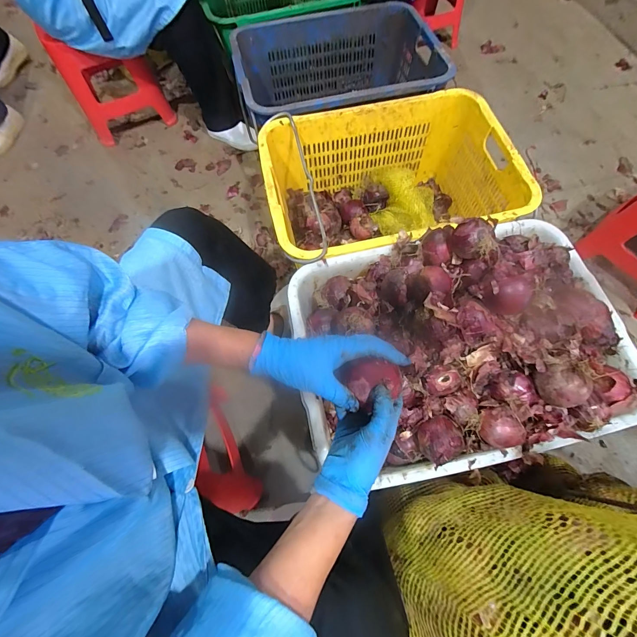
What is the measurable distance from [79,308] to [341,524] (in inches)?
12.30

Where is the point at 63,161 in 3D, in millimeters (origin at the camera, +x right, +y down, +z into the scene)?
(-966, -598, 1228)

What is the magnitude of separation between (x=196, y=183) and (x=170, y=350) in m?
1.002

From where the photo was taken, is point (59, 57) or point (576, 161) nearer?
point (59, 57)

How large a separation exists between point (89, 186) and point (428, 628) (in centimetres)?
153.5

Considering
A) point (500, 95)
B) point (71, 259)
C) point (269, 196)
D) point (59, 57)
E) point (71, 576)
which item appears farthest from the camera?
point (500, 95)

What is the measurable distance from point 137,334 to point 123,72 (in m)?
1.534

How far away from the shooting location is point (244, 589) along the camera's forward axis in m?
0.275

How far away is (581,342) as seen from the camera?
22.84 inches

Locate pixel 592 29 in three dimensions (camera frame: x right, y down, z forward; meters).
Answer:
(1.229, -1.293, 1.372)

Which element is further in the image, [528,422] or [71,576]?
[528,422]

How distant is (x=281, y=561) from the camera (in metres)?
0.298

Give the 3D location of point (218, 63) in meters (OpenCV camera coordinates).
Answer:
(-0.324, -0.832, 1.038)

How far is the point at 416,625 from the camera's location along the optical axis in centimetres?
40.4

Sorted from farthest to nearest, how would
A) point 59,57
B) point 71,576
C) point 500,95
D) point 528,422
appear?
point 500,95, point 59,57, point 528,422, point 71,576

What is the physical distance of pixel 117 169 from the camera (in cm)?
119.9

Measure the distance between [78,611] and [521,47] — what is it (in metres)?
2.096

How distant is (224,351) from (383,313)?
0.337m

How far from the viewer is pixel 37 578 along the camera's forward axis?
162 millimetres

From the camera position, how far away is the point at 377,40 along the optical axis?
3.523 feet

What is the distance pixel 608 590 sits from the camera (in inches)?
11.01

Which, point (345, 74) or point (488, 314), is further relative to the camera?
point (345, 74)

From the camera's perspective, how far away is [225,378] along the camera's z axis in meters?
0.841
